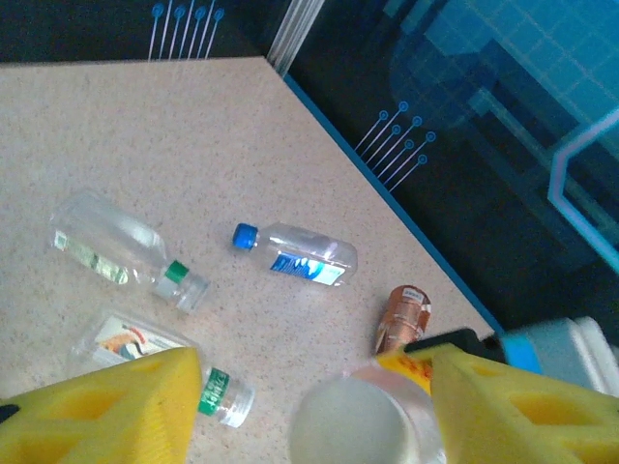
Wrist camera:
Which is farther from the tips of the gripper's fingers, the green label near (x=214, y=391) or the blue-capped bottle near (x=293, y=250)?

the blue-capped bottle

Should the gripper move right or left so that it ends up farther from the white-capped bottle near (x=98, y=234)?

right

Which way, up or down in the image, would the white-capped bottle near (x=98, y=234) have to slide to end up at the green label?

down

